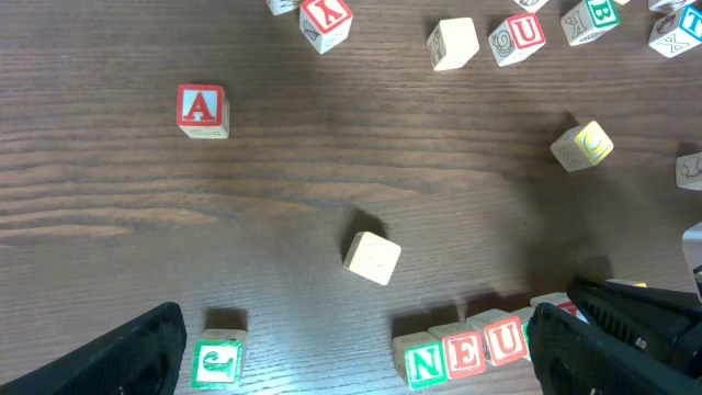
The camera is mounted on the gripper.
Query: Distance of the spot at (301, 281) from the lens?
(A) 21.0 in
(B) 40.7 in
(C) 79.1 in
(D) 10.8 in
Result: (D) 10.8 in
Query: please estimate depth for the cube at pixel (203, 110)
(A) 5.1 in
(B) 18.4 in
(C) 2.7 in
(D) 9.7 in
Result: (D) 9.7 in
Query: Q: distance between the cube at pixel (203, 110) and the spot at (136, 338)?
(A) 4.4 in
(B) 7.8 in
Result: (B) 7.8 in
